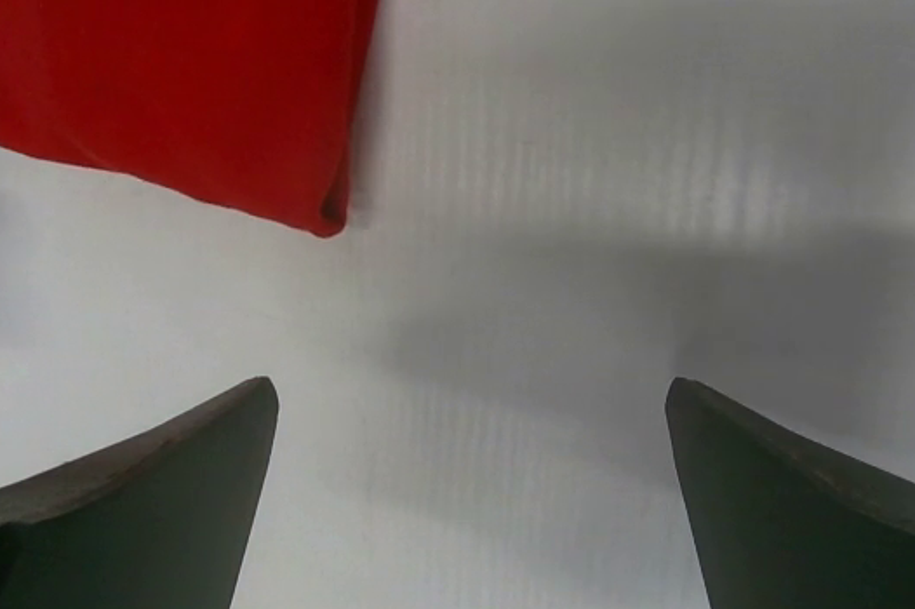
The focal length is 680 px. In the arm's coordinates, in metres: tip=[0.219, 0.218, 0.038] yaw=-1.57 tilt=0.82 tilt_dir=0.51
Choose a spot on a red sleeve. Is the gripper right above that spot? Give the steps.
Red sleeve: at (167, 33)
Spot straight below the gripper: (525, 355)
Gap right in the image ≈ -0.098 m
Gap up in the image ≈ 0.085 m
Image right, in the arm's axes = (cos(yaw), sin(yaw)) = (cos(-1.57), sin(-1.57)) = (0.001, -1.000)
Image up, in the arm's axes = (-sin(yaw), cos(yaw)) = (1.000, 0.001)
Move = gap right × image right + gap up × image up = -0.098 × (0.001, -1.000) + 0.085 × (1.000, 0.001) = (0.085, 0.098) m
Target = tip + move = (0.219, 0.218) + (0.085, 0.098) = (0.304, 0.316) m
Distance to move = √(0.085² + 0.098²) = 0.130 m
Lined up (within 0.02 m)? 0.130 ≥ 0.02, so no
